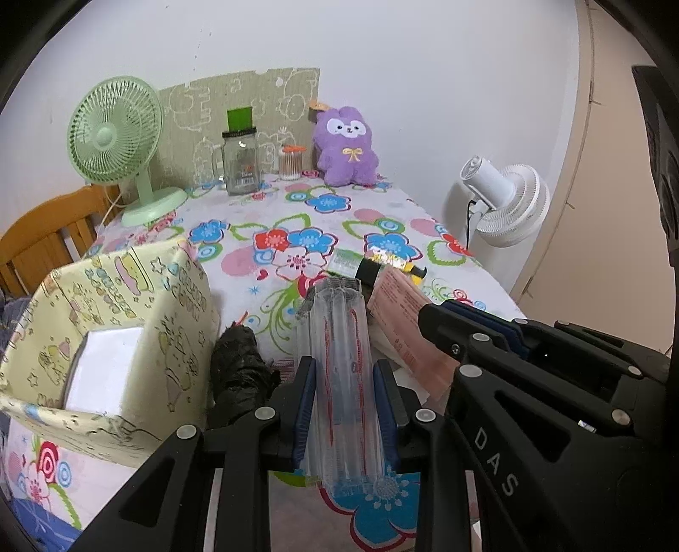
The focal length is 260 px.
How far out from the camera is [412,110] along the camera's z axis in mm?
569

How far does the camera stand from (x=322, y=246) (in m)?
0.35

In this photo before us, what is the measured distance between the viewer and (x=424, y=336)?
0.433 feet

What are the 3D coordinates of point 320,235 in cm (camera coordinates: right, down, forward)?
(-3.1, -9.1, 37.2)

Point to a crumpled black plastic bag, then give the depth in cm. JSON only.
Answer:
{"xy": [238, 370], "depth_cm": 17.3}

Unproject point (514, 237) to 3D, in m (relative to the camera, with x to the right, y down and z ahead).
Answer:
(0.481, -0.166, 0.603)

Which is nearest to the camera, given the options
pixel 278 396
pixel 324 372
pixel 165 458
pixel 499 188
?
pixel 165 458

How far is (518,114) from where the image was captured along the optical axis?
1.953 feet

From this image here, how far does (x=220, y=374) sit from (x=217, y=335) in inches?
2.70

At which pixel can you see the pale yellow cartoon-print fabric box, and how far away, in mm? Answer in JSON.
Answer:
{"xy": [127, 323], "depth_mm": 204}

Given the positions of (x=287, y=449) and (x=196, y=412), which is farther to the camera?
(x=196, y=412)

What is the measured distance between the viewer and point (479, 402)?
0.06m

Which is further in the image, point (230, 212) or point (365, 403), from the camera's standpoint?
point (230, 212)

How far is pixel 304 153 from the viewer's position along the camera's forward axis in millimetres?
596

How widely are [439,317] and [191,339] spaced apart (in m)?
0.16

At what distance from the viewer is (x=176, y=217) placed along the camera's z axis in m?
0.42

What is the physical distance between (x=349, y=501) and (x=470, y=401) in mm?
135

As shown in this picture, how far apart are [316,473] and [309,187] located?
529 millimetres

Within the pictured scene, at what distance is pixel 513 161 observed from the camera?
736mm
